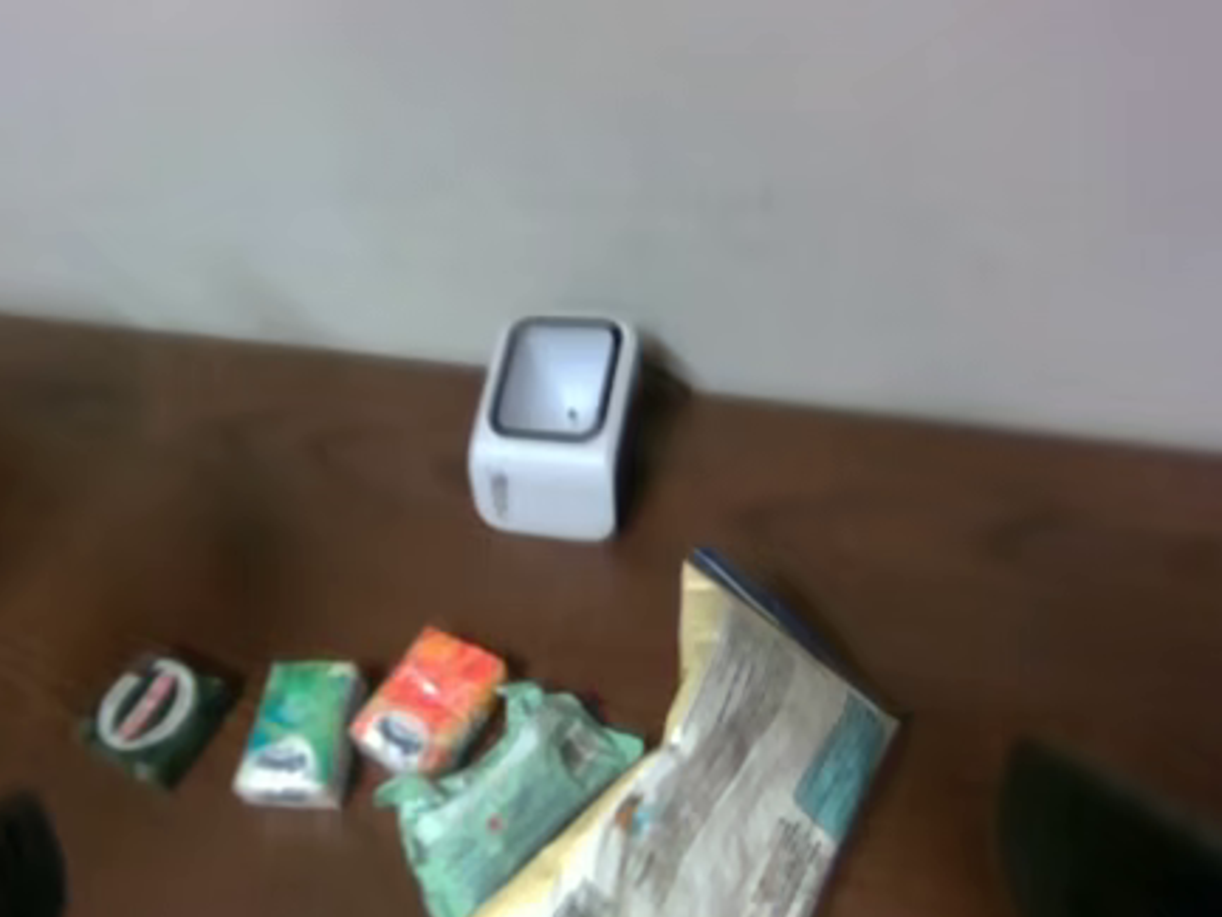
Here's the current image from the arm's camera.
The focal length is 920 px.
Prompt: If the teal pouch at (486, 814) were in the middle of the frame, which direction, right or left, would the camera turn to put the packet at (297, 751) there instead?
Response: left

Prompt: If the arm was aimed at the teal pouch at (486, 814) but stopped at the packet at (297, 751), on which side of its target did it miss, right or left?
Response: left

